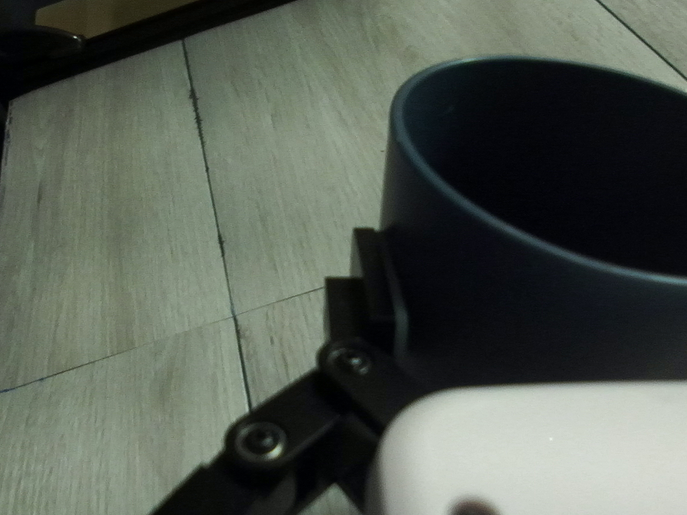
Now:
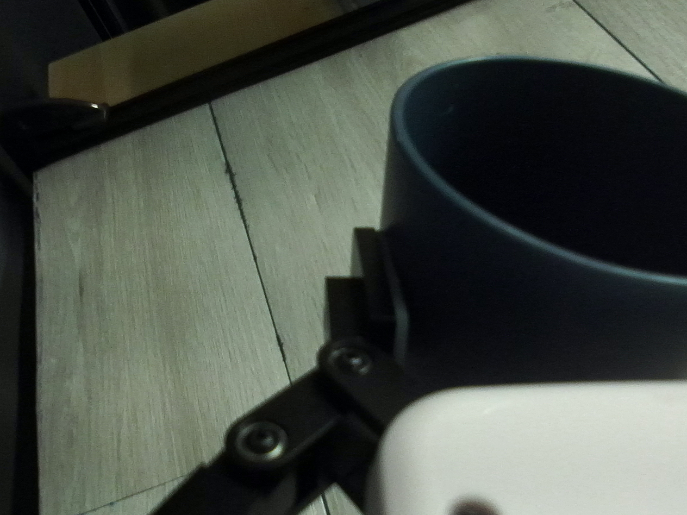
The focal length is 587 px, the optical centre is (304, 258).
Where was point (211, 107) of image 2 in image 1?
[183, 42]
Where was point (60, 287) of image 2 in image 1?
[20, 196]
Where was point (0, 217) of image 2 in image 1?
out of view
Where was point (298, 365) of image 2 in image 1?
[235, 260]
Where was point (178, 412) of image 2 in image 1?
[116, 301]
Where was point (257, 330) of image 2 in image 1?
[201, 229]
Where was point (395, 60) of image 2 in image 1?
[362, 0]
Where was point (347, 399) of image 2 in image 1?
on the gripper
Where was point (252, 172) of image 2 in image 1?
[214, 96]
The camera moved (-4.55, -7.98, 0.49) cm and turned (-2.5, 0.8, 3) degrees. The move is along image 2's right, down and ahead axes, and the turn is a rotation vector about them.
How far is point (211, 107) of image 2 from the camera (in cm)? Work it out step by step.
In image 1: (183, 42)
Lens distortion: small
Without the rotation = (183, 42) rotated by (2.5, -0.8, -3) degrees = (160, 19)
Shift in y = 19 - 107 = -88 px
Pixels from centre = 19 - 258 = -239 px
Depth = (focal length * move down - pixels from centre * move ahead) / shift = (587 * (-7.98) - (-239) * 0.49) / (-88) = (-4684.26 - (-117.11)) / (-88) = -4567.15 / (-88) = 51.9 cm
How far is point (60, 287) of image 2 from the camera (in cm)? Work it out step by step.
In image 1: (20, 196)
Lens distortion: small
Without the rotation = (20, 196) rotated by (2.5, -0.8, -3) degrees = (5, 185)
Shift in y = 185 - 287 = -102 px
Pixels from centre = 185 - 258 = -73 px
Depth = (focal length * move down - pixels from centre * move ahead) / shift = (587 * (-7.98) - (-73) * 0.49) / (-102) = (-4684.26 - (-35.77)) / (-102) = -4648.49 / (-102) = 45.6 cm
